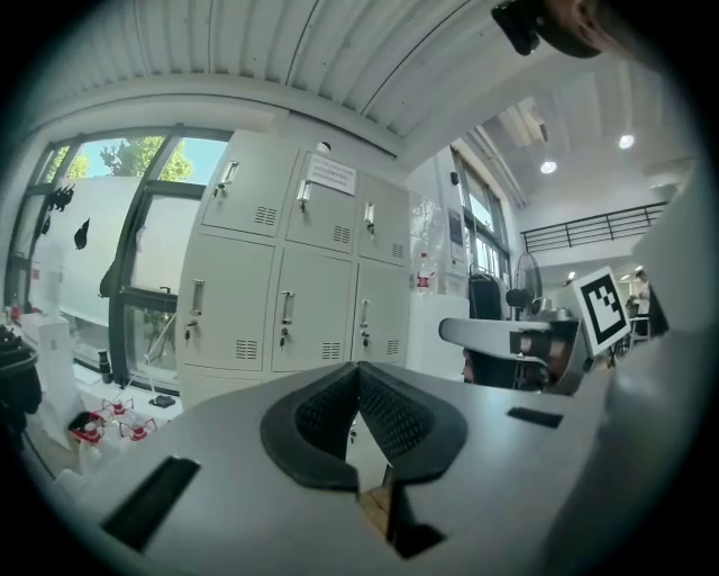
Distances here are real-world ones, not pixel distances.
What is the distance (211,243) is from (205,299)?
0.582 feet

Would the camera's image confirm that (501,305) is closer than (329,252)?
No

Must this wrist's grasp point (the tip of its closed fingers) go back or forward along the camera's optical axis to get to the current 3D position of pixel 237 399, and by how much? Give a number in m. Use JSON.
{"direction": "back", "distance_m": 0.052}

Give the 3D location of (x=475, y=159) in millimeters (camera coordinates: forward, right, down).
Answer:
(3103, 2893, -3089)

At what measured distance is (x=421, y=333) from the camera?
2.467 ft

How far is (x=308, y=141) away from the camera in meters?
1.054

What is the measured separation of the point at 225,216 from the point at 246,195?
0.348 ft

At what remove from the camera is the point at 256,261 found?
0.500 metres

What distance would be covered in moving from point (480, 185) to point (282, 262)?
17.256 feet

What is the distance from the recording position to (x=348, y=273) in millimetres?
654

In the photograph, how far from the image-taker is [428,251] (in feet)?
3.111

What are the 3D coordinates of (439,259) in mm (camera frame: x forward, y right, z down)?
(1069, 549, -170)

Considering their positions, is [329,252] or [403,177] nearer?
[329,252]

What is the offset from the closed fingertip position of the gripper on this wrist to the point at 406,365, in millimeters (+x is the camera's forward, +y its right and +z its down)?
(653, 225, 338)

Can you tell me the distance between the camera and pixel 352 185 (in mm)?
692

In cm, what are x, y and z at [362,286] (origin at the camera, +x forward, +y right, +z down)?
(67.9, 1.7, 0.7)

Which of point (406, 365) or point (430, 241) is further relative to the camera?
point (430, 241)

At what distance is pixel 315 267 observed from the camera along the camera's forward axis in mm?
594

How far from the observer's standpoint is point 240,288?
1.545 feet

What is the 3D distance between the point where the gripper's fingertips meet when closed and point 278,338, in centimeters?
50.1

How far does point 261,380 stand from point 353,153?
65.47 inches

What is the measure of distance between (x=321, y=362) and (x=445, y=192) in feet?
7.581

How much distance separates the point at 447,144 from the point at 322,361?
1883 millimetres

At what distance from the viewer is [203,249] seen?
1.372ft

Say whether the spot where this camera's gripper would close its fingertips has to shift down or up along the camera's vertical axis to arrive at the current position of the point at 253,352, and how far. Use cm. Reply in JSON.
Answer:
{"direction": "down", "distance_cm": 16.4}

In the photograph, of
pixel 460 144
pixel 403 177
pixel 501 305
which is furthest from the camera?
pixel 460 144

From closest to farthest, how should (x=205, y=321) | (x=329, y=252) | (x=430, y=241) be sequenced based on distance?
(x=205, y=321) < (x=329, y=252) < (x=430, y=241)
